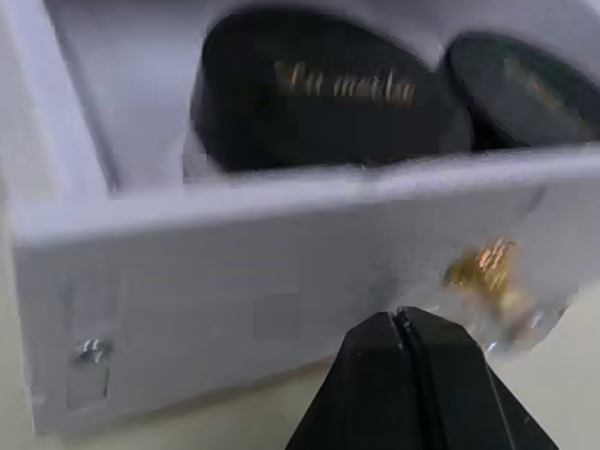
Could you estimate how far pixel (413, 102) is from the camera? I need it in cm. 10.5
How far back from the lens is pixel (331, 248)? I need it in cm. 7.5
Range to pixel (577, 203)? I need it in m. 0.095
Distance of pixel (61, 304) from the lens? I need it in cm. 6.6
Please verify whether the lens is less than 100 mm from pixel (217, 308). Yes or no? Yes.
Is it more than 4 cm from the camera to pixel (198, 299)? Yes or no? Yes.
